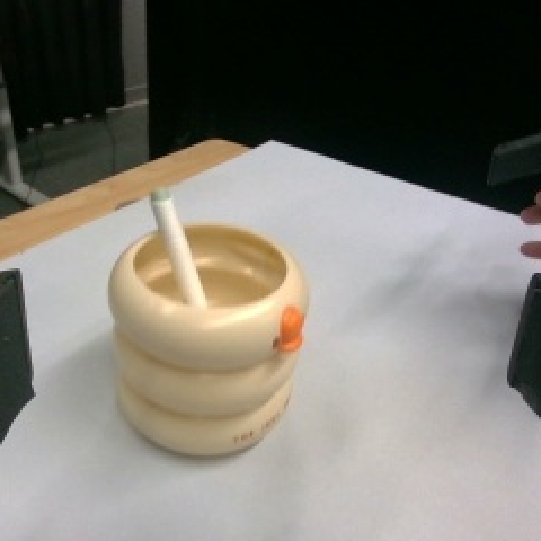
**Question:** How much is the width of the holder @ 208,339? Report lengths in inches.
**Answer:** It measures about 4.2in.

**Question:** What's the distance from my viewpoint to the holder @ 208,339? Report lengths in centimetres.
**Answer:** Its depth is about 21.8cm.

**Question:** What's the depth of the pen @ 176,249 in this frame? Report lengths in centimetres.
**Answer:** Looks like 22.9cm.

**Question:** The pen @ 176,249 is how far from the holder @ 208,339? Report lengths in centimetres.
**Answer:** 4.5cm

